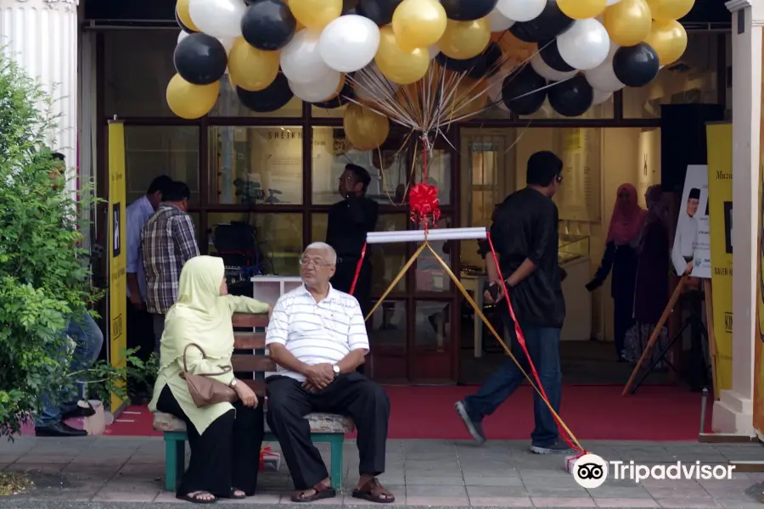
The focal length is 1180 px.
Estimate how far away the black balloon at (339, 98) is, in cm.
760.5
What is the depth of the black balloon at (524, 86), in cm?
749.6
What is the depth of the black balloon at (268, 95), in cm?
723.8
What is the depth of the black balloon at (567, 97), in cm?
741.0
